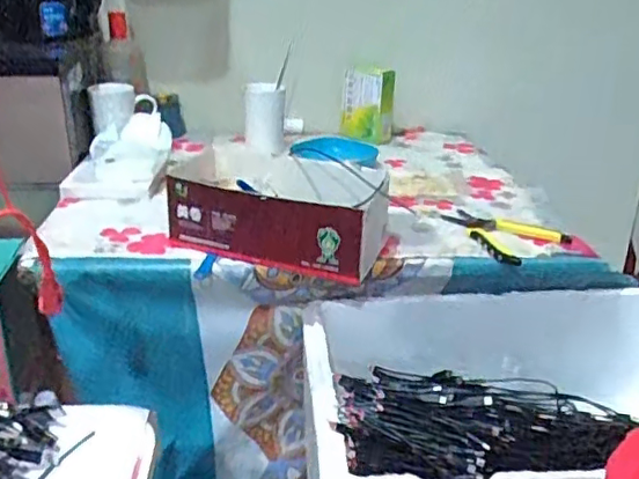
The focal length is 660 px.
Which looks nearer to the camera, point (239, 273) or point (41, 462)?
point (41, 462)

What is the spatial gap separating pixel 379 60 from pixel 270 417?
836 mm

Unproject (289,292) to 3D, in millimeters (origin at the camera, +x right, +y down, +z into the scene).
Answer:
(-37, 67, 836)

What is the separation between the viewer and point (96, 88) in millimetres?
1078

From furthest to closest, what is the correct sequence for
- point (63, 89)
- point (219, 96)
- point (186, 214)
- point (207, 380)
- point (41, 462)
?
point (219, 96) > point (63, 89) > point (207, 380) > point (186, 214) > point (41, 462)

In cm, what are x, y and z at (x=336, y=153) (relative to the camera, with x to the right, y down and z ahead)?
(2.9, -14.7, 113.1)

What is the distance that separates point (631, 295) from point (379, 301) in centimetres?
33.1

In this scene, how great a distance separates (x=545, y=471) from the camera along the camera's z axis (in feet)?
1.947

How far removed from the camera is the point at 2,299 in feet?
2.986

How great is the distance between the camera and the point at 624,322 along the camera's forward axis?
34.82 inches

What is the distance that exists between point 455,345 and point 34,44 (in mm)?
772

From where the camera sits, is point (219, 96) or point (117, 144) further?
point (219, 96)

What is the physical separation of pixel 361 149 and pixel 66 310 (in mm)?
574

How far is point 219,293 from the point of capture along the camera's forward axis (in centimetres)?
80.4

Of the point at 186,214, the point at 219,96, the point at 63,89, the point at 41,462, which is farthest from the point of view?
the point at 219,96

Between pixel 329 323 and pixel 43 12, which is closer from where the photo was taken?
pixel 329 323

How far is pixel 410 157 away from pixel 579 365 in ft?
1.513

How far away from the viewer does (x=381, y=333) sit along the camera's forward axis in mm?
881

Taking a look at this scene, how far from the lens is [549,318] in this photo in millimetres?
882

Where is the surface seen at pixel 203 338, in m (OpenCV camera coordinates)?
(-0.149, 0.127, 0.848)

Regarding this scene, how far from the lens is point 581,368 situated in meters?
0.919

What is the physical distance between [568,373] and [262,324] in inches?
17.06

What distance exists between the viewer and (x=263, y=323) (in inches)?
34.08
